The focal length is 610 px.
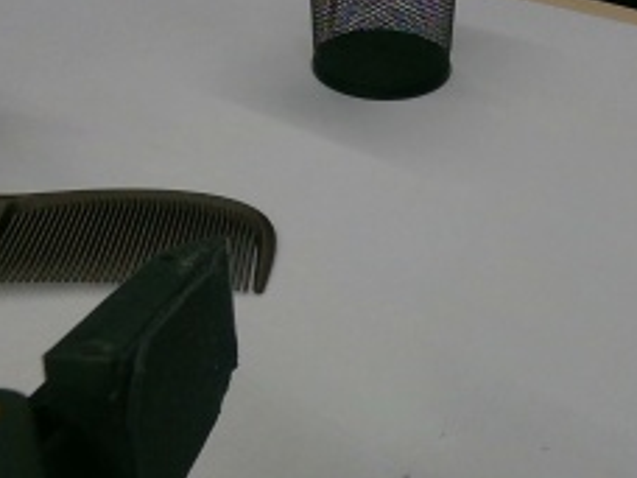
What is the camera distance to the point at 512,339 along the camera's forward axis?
0.685 ft

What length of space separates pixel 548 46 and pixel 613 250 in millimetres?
198

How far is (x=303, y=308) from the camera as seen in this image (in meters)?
0.225

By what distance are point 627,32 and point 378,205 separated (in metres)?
0.266

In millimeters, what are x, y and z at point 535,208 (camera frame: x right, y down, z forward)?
(97, -14, 261)

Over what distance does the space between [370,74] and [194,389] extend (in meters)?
0.272

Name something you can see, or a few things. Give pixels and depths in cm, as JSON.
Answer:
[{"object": "cup", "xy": [381, 6], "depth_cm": 30.2}, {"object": "comb", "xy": [121, 236], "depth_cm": 25.0}]

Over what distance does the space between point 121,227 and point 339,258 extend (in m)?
0.087

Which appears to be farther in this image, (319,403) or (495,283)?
(495,283)

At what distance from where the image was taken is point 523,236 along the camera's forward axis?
0.248m

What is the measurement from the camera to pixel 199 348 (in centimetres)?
8.4

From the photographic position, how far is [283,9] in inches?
17.09

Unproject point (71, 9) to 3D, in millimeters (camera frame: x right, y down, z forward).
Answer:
(-166, -156, 437)

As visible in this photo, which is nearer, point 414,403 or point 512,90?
point 414,403

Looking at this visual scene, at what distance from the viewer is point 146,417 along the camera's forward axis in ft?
0.229

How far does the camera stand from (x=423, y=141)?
0.999ft

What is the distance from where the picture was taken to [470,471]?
175 mm

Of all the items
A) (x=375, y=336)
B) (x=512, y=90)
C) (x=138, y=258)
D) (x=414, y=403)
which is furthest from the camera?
(x=512, y=90)
